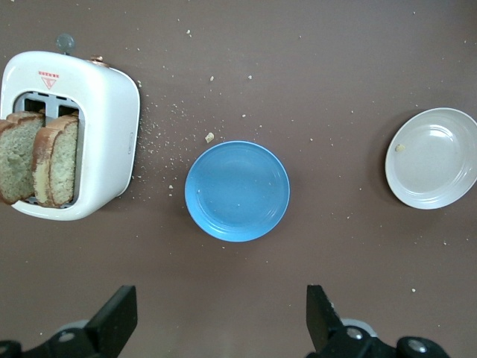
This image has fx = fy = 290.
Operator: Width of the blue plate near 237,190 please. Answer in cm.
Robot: 20cm.
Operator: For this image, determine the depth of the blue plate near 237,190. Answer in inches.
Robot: 22in.
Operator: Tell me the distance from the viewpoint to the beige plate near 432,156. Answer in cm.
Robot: 57cm.
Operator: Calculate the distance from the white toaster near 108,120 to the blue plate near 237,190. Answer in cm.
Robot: 27cm.
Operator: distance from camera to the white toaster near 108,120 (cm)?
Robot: 39cm.
